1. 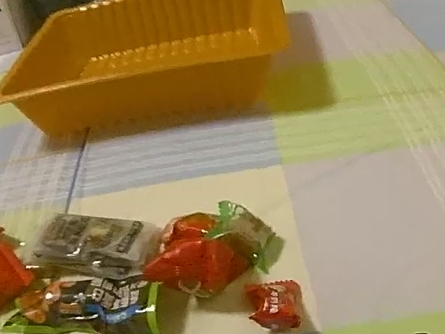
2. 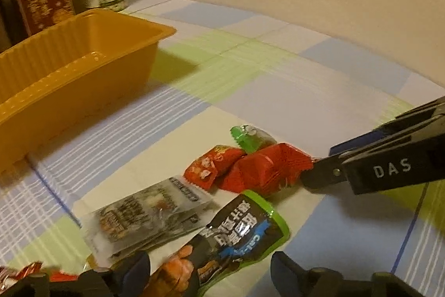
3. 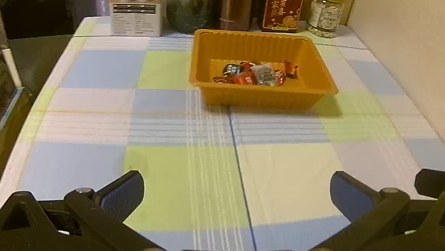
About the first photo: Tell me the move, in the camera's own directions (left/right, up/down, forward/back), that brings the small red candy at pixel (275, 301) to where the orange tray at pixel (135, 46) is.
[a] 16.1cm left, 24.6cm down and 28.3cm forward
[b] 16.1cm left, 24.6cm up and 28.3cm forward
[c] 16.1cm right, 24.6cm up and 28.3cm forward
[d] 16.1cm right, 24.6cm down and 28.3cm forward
b
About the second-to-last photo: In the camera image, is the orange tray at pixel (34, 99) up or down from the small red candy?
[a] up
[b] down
a
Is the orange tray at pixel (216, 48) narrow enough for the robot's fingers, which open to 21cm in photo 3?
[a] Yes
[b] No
b
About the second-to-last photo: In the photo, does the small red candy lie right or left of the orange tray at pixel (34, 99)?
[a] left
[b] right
b
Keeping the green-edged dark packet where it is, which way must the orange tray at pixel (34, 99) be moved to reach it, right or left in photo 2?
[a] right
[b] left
a
